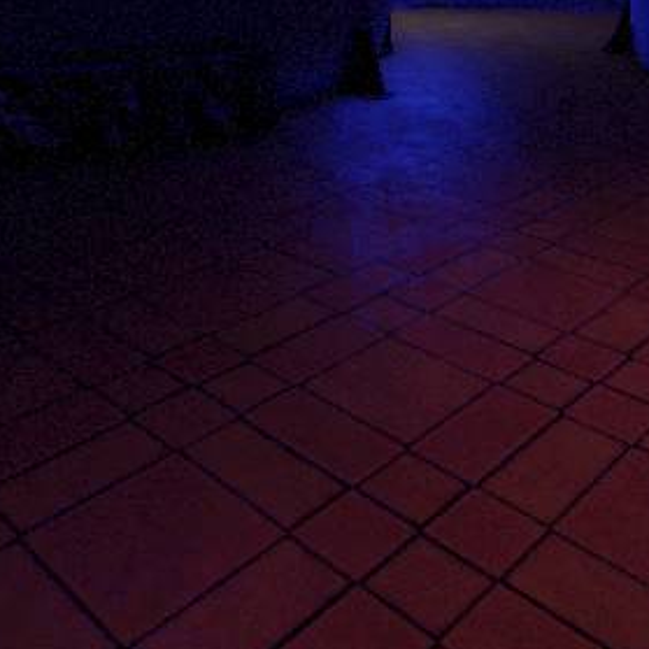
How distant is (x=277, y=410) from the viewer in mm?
4341

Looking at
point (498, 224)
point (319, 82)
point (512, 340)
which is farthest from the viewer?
point (319, 82)

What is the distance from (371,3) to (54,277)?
282 inches

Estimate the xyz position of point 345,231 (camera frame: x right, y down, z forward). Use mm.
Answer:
(198, -817, 6742)

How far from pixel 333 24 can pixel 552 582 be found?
8.97 m

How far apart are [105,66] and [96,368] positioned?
16.9ft

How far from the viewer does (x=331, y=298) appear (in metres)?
5.58

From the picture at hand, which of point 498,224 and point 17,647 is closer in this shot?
point 17,647

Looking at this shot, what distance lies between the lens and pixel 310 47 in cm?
1037

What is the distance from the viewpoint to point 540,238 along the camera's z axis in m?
6.59

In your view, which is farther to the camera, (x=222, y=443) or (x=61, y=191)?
(x=61, y=191)

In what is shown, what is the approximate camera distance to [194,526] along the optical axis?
3520 millimetres

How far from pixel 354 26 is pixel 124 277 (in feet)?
21.5

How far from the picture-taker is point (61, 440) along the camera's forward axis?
4.11 metres

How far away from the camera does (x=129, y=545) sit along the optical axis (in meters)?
3.42

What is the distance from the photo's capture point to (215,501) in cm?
367

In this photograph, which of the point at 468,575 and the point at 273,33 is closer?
the point at 468,575

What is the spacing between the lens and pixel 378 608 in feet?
10.1

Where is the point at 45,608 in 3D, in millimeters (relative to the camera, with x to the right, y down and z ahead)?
(-1171, 1201, 3112)

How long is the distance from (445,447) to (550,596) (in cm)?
108

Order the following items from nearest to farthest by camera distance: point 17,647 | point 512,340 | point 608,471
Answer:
point 17,647 → point 608,471 → point 512,340

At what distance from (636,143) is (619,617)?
7583mm

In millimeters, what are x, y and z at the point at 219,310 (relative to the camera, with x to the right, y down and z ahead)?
(-749, -86, 5433)
